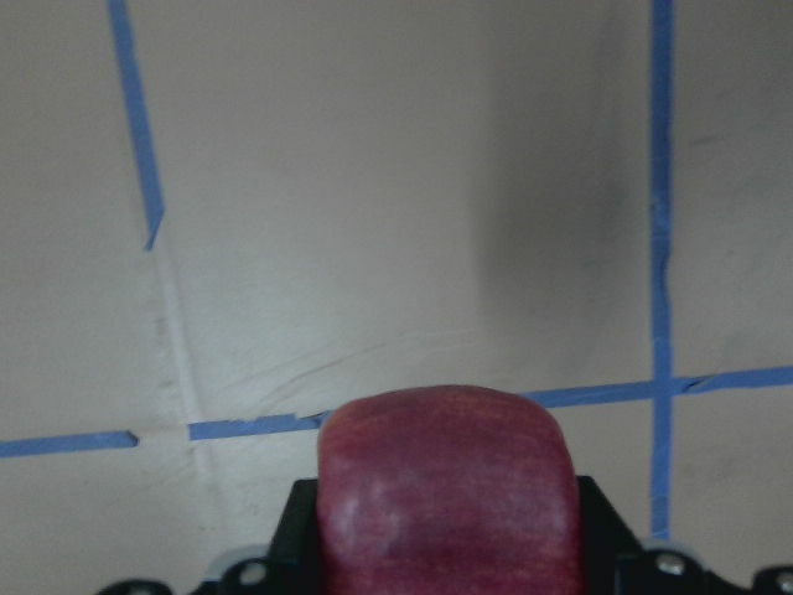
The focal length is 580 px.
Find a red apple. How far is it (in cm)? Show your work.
Position in the image: (447, 495)
Edges: (319, 490), (576, 490)
Apparent size = 576 - 319 = 257 px
True size ≈ 5.9 cm
Distance = focal length * true size / apparent size = 580 * 5.9 / 257 = 13.3 cm
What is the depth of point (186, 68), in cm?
26.7
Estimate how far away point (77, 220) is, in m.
0.287
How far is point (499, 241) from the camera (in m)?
0.280
